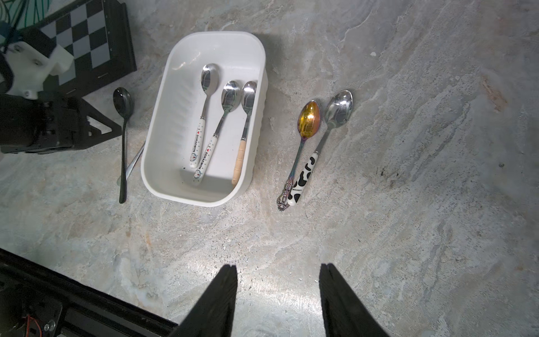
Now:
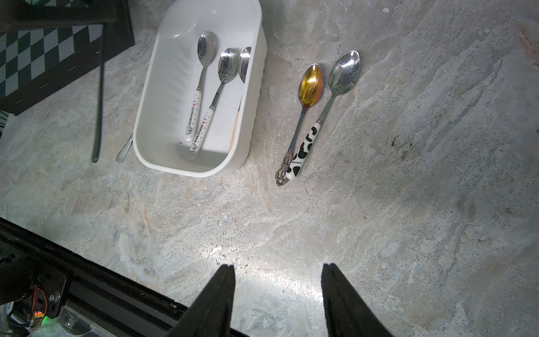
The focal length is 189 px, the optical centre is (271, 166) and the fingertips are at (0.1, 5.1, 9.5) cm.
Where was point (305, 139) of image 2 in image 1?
[304, 168]
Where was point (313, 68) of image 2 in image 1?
[311, 105]
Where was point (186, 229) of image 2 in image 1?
[190, 253]
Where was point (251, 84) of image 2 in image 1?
[257, 116]
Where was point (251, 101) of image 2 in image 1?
[256, 132]
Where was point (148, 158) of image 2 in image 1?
[152, 183]
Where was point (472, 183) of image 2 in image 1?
[449, 209]
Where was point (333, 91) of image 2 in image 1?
[329, 124]
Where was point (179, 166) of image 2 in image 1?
[185, 192]
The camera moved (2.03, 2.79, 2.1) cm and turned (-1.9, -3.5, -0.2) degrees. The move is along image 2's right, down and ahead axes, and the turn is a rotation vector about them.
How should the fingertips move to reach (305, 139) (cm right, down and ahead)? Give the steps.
In image 1: (304, 168)
Lens distortion: small, but non-square pixels can throw off triangulation
Depth ~ 25.5 cm
Right of the camera ~ 4.6 cm
Down from the camera ~ -3.4 cm
From the fingertips = (right, down, depth) - fingertips = (4.6, -3.4, 25.5) - (0.1, 5.1, 9.5) = (4.5, -8.5, 16.0) cm
Between the fingers? no
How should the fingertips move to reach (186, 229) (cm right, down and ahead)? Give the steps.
In image 1: (190, 253)
Lens distortion: small
Corrected for the turn = (190, 253) rotated by (1.9, 3.5, 0.2) degrees = (204, 243)
Parallax in x = 204 - 186 = 18 px
Pixels from centre = 204 - 271 = -67 px
Depth = (focal length * move right - pixels from centre * move ahead) / parallax = (189 * 2.03 - (-67) * 2.1) / 18 = (383.67 - (-140.7)) / 18 = 524.37 / 18 = 29.1 cm
Right of the camera ~ -13.1 cm
Down from the camera ~ 9.0 cm
From the fingertips = (right, down, depth) - fingertips = (-13.1, 9.0, 29.1) - (0.1, 5.1, 9.5) = (-13.2, 3.9, 19.6) cm
Between the fingers? no
